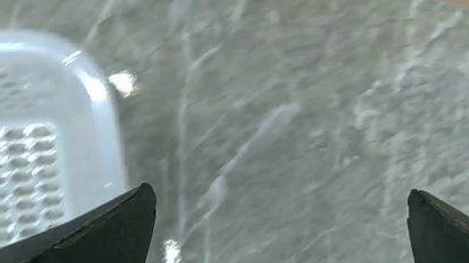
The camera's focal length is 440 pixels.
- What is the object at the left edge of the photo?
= It appears to be a white plastic basket or tray with a perforated base.
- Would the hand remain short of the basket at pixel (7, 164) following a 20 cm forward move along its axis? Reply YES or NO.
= NO
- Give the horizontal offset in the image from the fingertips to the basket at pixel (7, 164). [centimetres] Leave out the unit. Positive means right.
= -18.9
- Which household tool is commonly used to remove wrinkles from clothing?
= A clothes iron
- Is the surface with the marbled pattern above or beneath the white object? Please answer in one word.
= Beneath
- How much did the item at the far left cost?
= The photo cannot show that.
